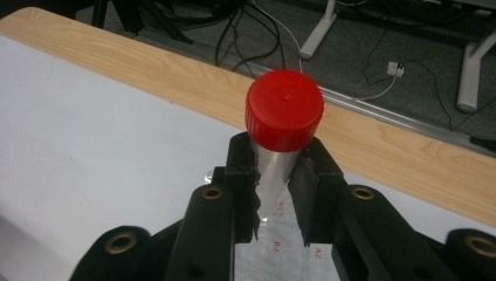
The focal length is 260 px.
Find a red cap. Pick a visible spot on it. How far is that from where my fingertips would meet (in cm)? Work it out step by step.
Where the fingertips would meet: pixel (267, 155), depth ≈ 11.2 cm
Red cap: pixel (284, 101), depth ≈ 5.5 cm
Ahead = object depth − fingertip depth = 5.5 − 11.2 = -5.7 cm
Right of the fingertips ≈ -0.1 cm
Down from the fingertips ≈ -1.5 cm
Total distance = √(ahead² + right² + down²) = √((-5.7)² + (-0.1)² + (-1.5)²) = 5.9 cm
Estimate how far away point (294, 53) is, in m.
1.33
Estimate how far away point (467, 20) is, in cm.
148.4
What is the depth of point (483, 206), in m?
0.25
